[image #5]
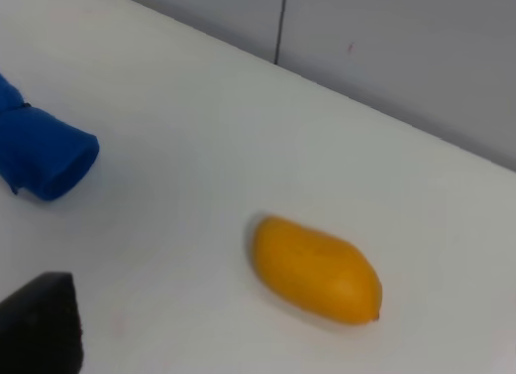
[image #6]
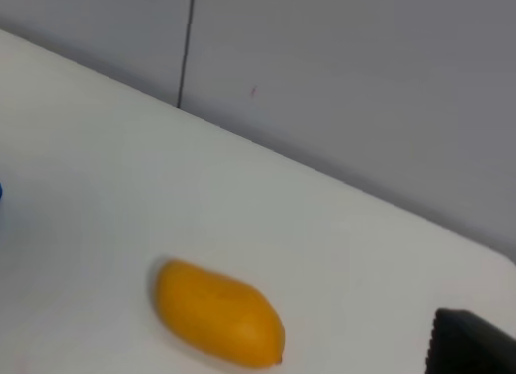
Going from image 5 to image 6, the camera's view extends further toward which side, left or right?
right
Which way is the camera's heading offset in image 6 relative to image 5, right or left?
right
